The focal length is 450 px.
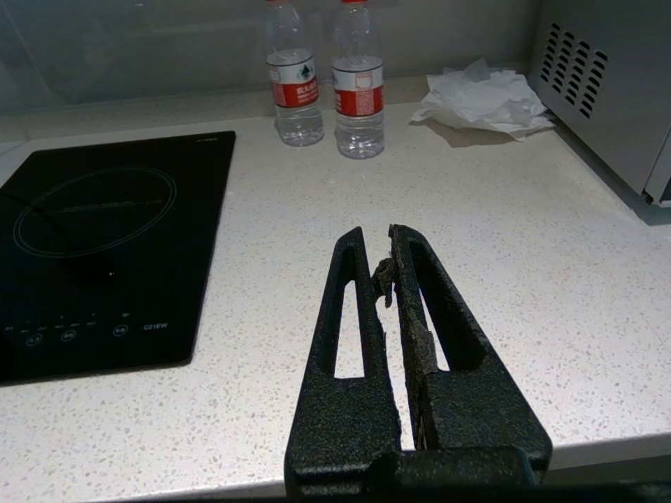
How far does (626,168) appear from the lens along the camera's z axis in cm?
48.4

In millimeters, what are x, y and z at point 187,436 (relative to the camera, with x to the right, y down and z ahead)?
(-107, 135, 332)

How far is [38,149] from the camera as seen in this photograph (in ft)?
2.323

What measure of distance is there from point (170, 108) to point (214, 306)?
0.436m

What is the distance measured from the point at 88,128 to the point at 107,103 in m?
0.050

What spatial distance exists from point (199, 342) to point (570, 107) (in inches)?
20.90

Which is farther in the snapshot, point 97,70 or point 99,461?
point 97,70

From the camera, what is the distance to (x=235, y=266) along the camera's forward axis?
468mm

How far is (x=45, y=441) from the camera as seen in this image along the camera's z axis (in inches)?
13.34

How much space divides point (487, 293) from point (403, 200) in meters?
0.166

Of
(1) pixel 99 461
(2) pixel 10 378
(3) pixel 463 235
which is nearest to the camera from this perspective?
(1) pixel 99 461

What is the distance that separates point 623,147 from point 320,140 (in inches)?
15.10

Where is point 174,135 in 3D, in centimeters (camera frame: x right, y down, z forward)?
(-24.5, -17.7, 70.1)

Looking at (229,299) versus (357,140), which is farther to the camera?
(357,140)

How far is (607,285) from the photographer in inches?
16.16

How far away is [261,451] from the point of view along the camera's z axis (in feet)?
1.047

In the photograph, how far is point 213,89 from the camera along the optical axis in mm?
729

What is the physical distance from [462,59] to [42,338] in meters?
0.678

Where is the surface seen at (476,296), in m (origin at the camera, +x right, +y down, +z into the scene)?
(0.129, 0.042, 0.412)

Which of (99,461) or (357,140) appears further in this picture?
(357,140)

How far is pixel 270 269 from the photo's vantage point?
46.0 centimetres

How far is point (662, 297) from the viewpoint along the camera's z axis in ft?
1.292

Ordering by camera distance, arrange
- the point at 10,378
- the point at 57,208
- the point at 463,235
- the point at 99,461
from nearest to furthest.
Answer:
the point at 99,461 < the point at 10,378 < the point at 463,235 < the point at 57,208
